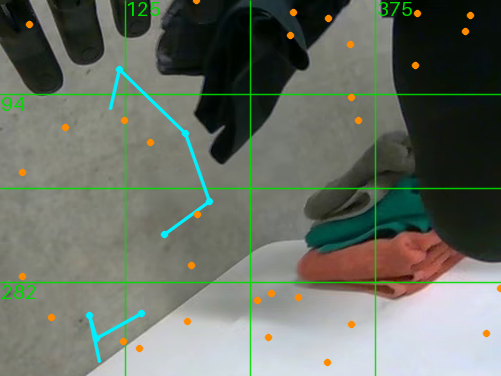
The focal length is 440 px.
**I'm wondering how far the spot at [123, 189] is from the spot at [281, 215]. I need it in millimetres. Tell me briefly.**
roughly 419 millimeters

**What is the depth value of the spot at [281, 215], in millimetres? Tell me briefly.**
Estimated at 1049 millimeters.

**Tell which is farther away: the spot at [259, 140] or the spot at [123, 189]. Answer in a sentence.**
I'd go with the spot at [259, 140].

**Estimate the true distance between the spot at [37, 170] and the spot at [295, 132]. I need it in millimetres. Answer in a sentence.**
My estimate is 666 millimeters.

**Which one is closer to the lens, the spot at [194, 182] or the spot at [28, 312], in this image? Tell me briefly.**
The spot at [28, 312].

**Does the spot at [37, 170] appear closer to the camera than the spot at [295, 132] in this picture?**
yes

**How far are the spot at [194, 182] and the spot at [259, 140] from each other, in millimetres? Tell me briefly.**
Looks like 225 millimeters.

